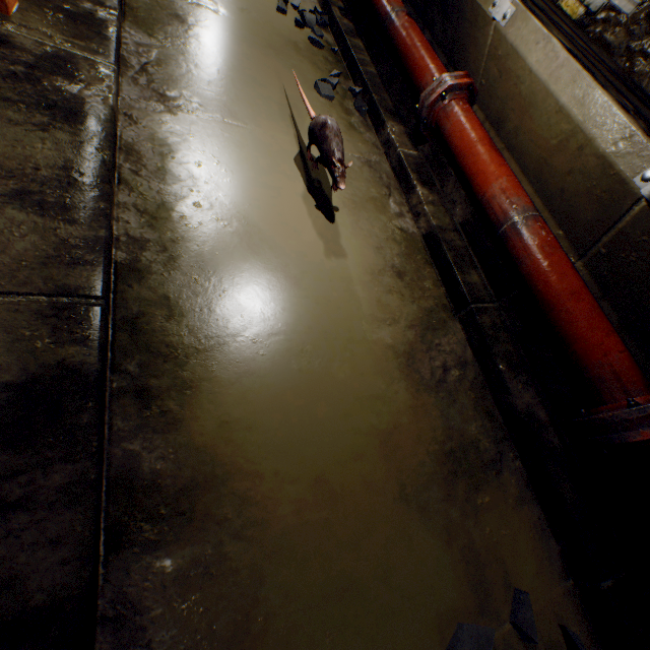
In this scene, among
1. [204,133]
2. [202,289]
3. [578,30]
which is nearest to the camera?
[202,289]

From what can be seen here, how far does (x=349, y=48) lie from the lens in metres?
2.77

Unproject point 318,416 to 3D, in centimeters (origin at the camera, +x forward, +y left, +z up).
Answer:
(123, 3, -35)

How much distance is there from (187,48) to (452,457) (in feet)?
8.98

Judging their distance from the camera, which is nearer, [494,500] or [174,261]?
[174,261]

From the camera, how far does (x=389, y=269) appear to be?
5.92 ft

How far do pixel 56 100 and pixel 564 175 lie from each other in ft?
7.13

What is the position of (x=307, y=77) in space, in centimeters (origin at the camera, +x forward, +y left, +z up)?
(246, 13, 187)

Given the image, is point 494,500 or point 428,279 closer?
point 494,500

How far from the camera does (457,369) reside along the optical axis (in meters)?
1.66

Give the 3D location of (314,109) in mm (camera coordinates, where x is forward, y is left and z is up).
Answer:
(2283, 75, 1516)

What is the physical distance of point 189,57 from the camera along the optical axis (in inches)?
77.5

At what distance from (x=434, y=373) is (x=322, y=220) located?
986mm

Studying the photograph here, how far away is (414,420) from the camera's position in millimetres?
1404

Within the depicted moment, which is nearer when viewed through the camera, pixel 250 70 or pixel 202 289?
pixel 202 289

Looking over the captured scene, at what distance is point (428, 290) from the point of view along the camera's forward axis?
1.86 metres

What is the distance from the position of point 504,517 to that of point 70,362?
1.68 m

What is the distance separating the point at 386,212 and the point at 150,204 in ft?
4.35

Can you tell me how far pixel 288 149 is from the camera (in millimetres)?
1942

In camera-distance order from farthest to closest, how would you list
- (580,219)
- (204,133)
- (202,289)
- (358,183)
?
(358,183) → (204,133) → (580,219) → (202,289)

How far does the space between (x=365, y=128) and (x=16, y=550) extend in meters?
2.81

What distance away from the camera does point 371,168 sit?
2.23 meters

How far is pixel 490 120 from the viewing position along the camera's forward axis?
1951 mm
